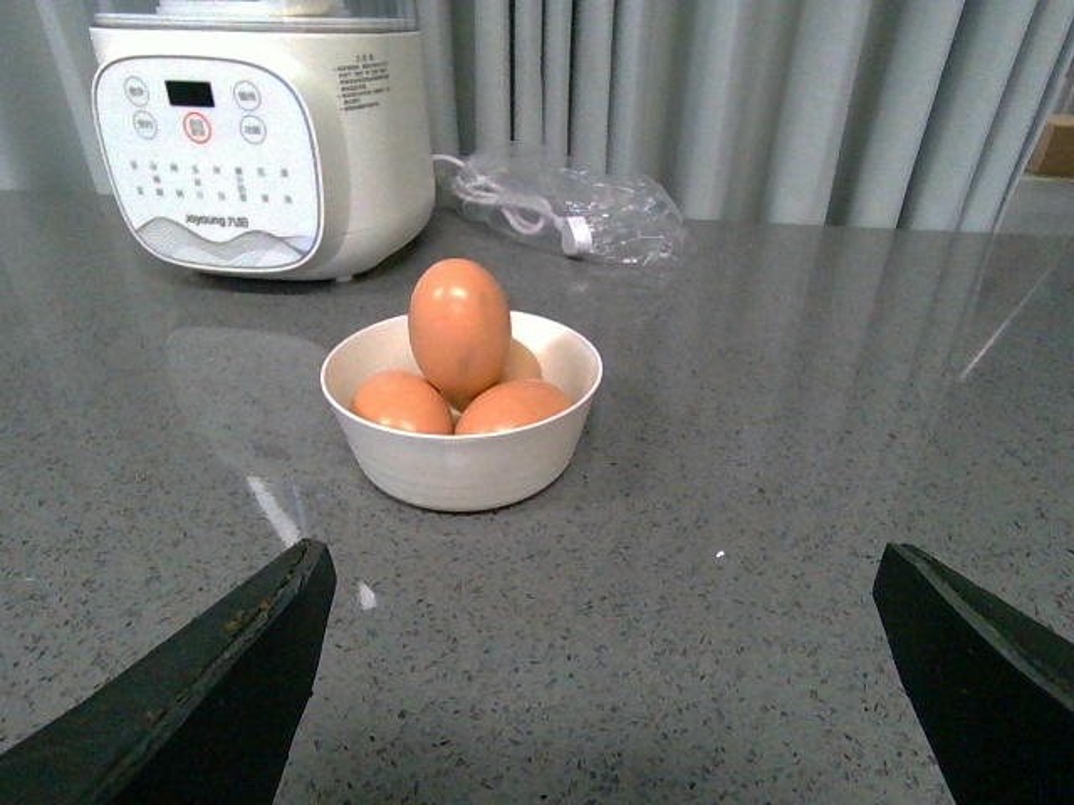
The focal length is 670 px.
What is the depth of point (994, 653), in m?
0.08
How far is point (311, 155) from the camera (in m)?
0.41
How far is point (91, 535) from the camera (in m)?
0.26
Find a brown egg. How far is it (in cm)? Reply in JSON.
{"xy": [396, 398], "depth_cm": 27.2}
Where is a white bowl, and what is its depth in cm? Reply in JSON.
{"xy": [487, 470], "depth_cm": 25.2}
